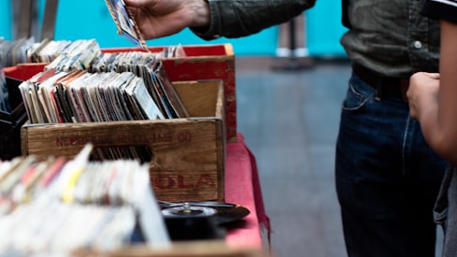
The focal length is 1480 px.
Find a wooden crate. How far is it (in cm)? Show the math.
Pixel: (182, 72)
Edges: (7, 68), (235, 79)
Size in pixels = √((235 − 7)² + (79 − 68)²) = 228 px
Actual size ≈ 41.2 cm
Distance from the camera = focal length × actual size ÷ size in pixels = 1480 × 41.2 ÷ 228 = 267.4 cm
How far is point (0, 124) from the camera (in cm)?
222.6
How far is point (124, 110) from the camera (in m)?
2.208
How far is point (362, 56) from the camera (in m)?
2.423
